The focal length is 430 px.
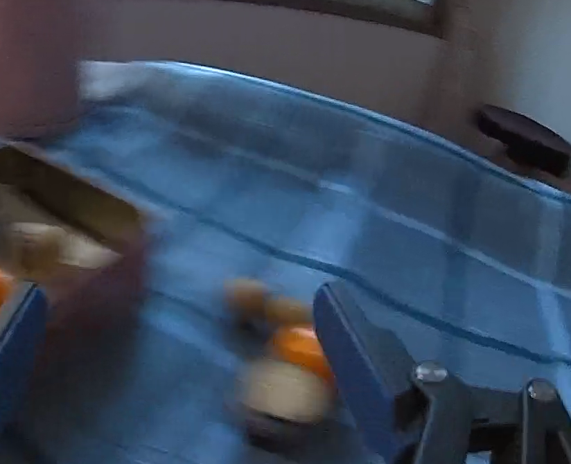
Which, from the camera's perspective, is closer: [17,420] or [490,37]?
[17,420]

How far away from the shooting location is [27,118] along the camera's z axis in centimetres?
34.7

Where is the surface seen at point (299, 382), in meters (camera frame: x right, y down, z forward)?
(0.009, 0.065, 0.177)

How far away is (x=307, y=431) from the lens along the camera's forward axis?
0.609ft

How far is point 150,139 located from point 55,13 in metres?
0.158

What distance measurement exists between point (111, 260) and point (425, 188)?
0.971ft

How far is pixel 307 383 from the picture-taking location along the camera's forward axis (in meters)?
0.178

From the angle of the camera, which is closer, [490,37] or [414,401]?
[414,401]

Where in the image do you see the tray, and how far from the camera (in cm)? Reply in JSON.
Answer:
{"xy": [80, 194], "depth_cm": 24.9}

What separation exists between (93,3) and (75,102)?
2.558 feet

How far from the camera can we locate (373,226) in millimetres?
343

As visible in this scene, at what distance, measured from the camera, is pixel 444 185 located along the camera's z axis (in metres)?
0.387

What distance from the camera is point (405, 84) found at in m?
2.092

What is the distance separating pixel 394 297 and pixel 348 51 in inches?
63.76

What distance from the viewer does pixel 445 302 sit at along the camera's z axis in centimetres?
29.5

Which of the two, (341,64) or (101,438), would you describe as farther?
(341,64)

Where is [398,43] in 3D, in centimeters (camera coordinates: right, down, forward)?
(59.8, -88.3, 188.7)

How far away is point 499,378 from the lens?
0.239 meters
